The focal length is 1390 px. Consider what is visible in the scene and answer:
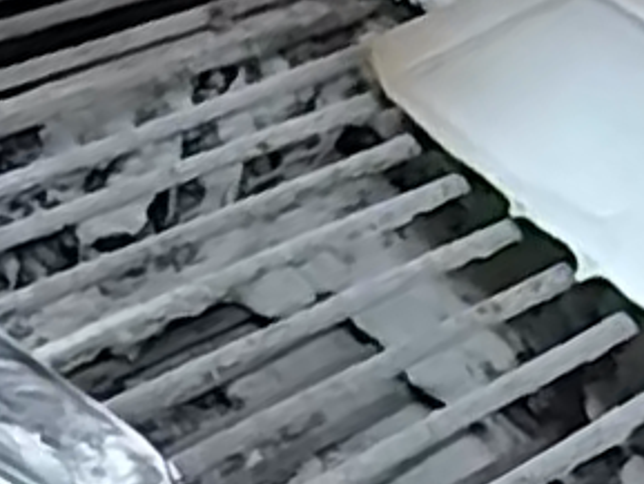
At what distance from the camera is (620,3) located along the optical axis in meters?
1.33

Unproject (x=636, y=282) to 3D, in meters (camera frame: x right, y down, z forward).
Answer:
(0.239, 0.032, 1.098)

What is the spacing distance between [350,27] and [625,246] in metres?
0.42

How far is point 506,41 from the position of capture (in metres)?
1.28

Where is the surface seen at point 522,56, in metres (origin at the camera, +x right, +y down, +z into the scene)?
(0.174, -0.161, 1.263)

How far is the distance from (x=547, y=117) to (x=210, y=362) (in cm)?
40.1

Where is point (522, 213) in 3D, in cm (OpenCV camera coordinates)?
(15.9, -2.2, 113.9)

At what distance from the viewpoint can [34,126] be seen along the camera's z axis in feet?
4.04

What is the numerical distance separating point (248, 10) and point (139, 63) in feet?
0.48

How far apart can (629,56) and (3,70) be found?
0.56 metres

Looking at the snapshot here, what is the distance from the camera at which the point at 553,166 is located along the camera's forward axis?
46.35 inches

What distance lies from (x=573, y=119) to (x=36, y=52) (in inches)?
19.34

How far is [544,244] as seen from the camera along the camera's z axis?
1147 mm

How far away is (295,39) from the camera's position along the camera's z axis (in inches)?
55.50

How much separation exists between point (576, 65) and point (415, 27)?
149 mm

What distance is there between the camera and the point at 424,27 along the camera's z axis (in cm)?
130.2

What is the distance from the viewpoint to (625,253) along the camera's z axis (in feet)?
3.67

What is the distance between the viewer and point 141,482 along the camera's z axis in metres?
0.86
